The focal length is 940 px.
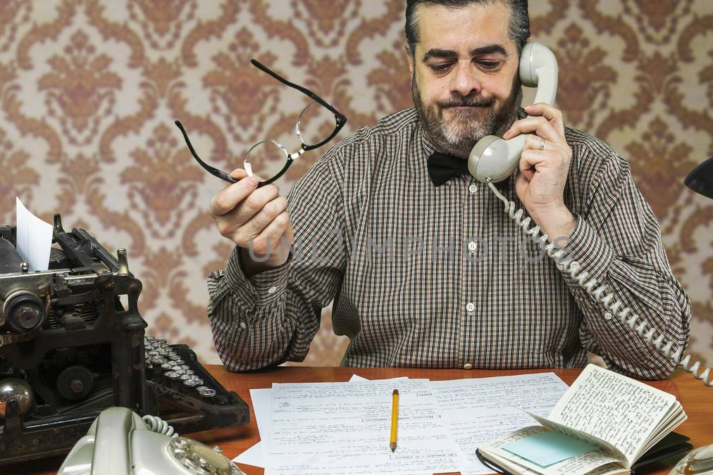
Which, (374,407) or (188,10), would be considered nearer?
(374,407)

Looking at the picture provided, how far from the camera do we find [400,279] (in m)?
1.96

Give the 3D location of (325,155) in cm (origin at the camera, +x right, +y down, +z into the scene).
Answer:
(-7, -18, 208)

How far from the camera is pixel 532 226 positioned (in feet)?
6.25

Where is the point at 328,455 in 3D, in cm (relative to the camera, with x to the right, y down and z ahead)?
(-4, 30, 130)

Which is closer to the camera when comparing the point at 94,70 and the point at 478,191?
the point at 478,191

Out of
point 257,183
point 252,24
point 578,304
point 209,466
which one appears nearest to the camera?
point 209,466

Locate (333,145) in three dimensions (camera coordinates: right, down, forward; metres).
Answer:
(-0.05, -0.21, 2.14)

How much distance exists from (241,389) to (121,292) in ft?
1.37

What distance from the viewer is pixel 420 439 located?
1351 millimetres

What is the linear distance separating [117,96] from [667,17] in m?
1.79

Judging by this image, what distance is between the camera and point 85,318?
1.28 meters

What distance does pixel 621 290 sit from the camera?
1.73 meters

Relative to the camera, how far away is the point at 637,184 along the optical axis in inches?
120

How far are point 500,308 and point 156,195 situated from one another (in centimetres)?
157

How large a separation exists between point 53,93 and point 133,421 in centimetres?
222

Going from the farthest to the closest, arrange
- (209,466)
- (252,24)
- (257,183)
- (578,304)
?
(252,24)
(578,304)
(257,183)
(209,466)

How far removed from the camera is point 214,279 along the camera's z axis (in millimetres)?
1787

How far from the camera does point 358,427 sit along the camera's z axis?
1.40m

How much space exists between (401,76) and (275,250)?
5.11ft

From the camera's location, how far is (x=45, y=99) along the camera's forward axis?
10.2 feet

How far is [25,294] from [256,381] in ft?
1.90

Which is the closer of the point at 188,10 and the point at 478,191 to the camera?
the point at 478,191
